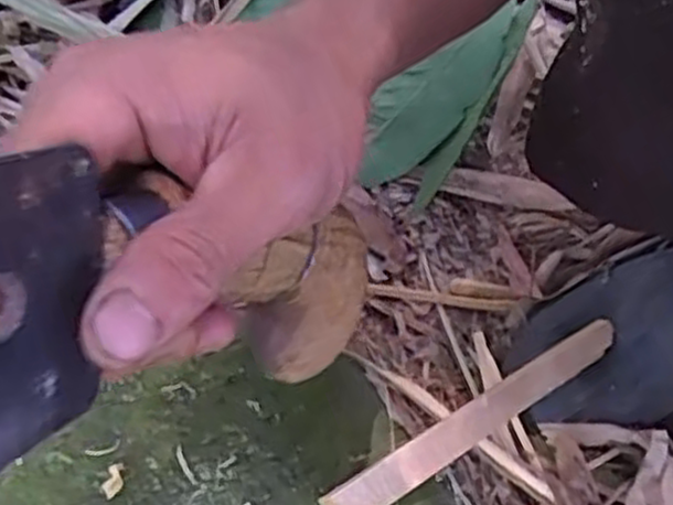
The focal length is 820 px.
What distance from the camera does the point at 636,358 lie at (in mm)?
518

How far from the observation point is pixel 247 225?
200 mm

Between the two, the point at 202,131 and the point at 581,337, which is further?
the point at 581,337

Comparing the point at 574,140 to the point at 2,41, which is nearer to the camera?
the point at 574,140

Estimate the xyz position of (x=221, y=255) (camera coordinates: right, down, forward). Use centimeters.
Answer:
(-2.7, 0.1, 19.5)

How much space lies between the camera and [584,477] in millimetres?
489

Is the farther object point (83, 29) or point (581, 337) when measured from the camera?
point (83, 29)

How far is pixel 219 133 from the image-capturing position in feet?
0.67

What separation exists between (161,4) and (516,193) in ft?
0.95

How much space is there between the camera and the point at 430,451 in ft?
1.40

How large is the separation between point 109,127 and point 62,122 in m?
0.01

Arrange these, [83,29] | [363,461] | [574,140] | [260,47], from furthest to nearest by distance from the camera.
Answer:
[83,29] → [363,461] → [574,140] → [260,47]

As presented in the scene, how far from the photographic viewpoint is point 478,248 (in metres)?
0.59

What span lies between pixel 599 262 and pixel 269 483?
29.5 cm

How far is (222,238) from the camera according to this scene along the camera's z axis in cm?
19.5

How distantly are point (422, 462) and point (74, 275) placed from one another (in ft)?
0.89

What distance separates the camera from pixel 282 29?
229mm

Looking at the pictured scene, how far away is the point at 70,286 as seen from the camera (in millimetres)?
192

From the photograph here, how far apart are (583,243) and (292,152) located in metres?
0.42

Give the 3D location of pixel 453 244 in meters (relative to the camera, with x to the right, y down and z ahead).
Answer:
(0.084, -0.006, 0.586)

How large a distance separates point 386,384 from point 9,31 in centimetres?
38.4

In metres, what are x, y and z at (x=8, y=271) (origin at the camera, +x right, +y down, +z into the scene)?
(-0.068, 0.004, 0.173)

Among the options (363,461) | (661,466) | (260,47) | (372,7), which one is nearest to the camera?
(260,47)
